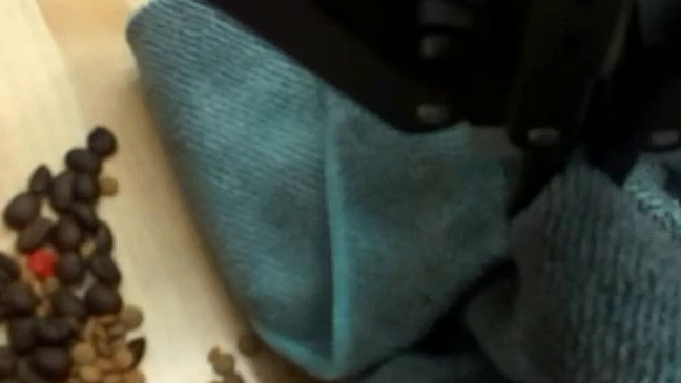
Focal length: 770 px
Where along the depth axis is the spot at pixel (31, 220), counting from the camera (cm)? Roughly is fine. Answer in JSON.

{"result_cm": 29}

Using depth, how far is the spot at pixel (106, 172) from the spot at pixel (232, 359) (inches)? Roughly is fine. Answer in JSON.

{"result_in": 3}

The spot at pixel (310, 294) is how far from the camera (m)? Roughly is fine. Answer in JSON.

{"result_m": 0.25}

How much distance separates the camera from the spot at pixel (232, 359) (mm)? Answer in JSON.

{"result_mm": 276}

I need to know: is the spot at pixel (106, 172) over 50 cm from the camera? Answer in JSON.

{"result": false}

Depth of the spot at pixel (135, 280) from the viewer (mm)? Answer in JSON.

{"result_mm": 285}

